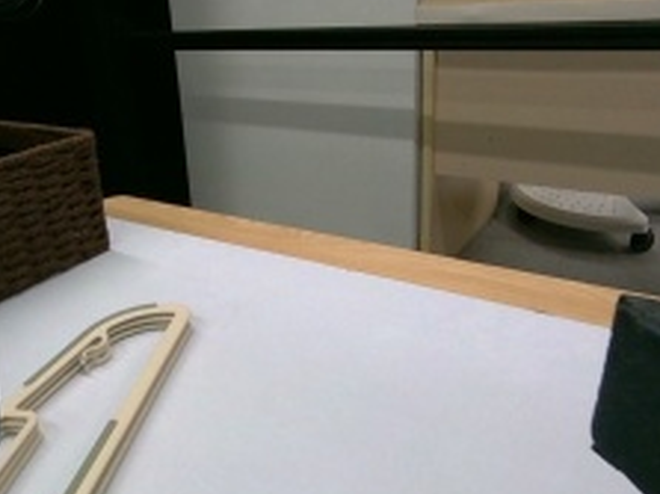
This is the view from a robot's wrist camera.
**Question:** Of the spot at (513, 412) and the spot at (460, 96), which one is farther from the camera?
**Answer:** spot at (460, 96)

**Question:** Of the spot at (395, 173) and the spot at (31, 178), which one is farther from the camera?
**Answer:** spot at (395, 173)

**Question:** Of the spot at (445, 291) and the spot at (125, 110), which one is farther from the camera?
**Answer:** spot at (125, 110)

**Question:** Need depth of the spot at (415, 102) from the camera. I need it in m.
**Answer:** 1.56

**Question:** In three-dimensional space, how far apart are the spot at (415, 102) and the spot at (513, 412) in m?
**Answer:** 1.26

